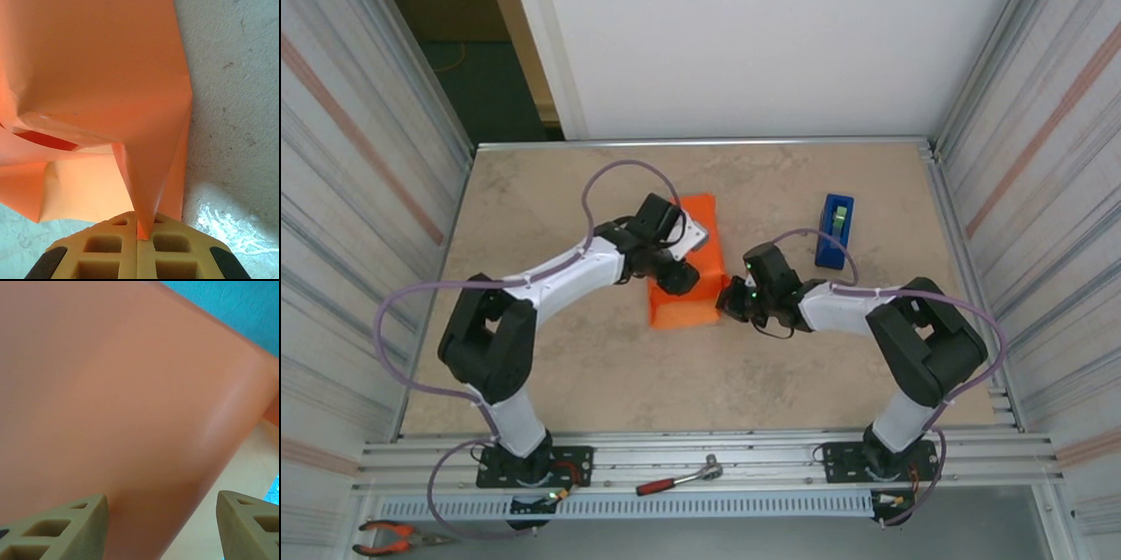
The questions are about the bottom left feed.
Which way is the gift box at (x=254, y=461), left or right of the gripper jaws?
That's right.
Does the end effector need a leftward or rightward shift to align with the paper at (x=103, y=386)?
I'd say left.
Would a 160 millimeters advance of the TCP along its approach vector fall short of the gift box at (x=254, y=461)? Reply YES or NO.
NO
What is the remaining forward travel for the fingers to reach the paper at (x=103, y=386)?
3.4 centimeters in the pointing direction.
